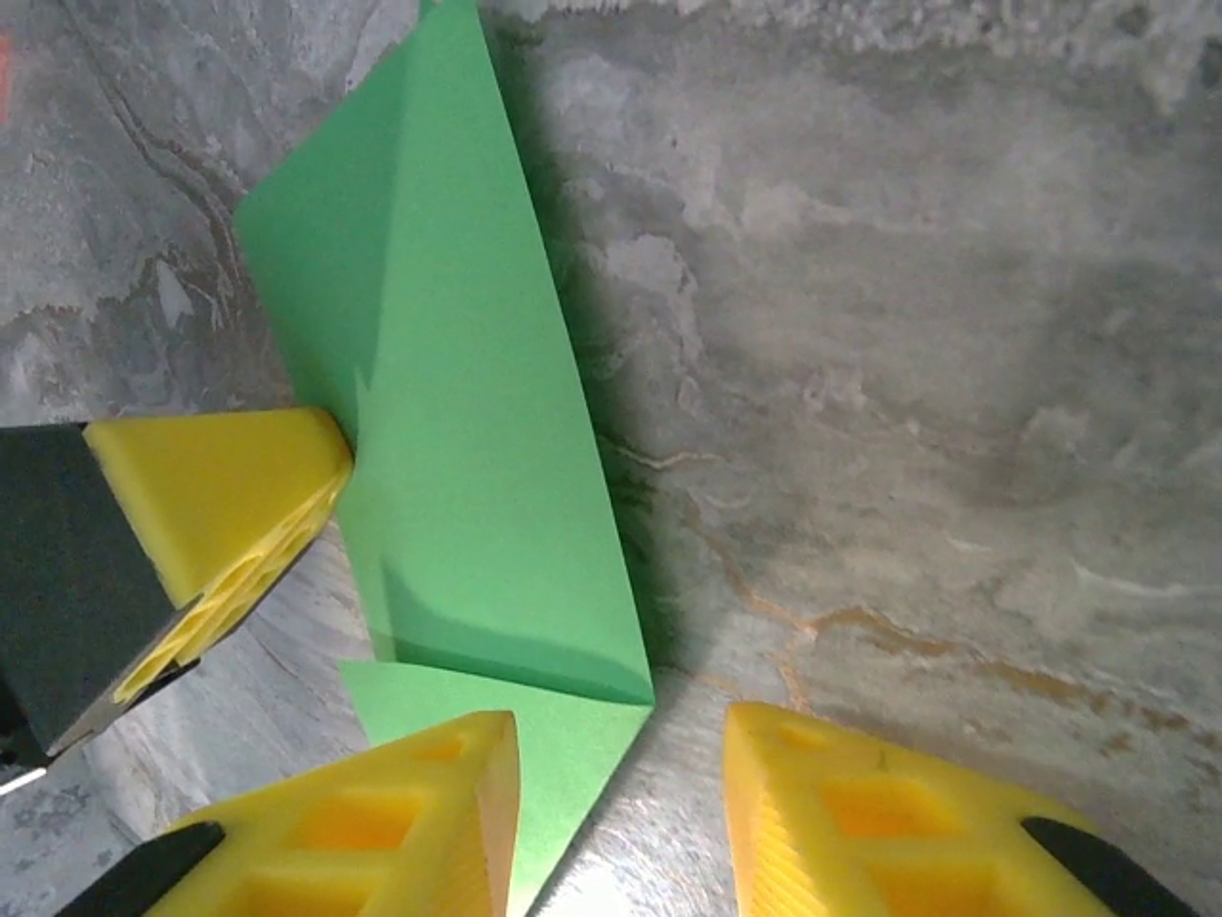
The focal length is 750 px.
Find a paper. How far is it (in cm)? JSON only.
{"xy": [392, 243], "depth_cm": 12.6}
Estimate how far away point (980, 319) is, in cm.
7.2
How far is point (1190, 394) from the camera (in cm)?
6.3
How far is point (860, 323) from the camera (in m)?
0.08
